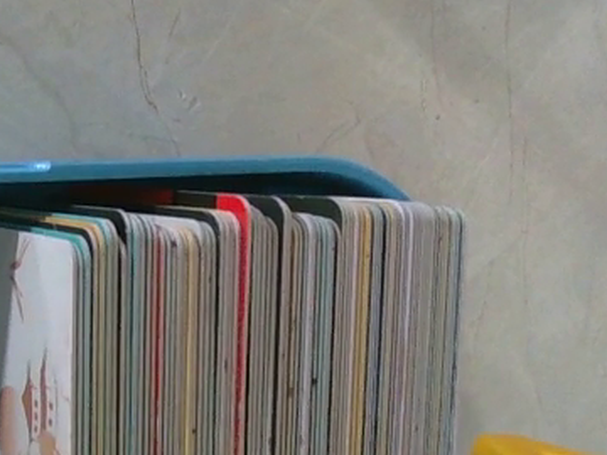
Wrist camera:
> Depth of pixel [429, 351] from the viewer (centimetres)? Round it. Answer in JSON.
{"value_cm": 11}
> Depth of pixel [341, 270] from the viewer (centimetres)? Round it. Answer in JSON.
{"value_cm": 10}
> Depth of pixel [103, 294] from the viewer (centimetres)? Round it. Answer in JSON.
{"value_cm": 8}
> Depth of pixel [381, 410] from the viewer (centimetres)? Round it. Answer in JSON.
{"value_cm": 11}
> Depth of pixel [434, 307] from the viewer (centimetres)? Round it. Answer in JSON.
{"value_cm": 11}
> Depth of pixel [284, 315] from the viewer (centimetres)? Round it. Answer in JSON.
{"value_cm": 9}
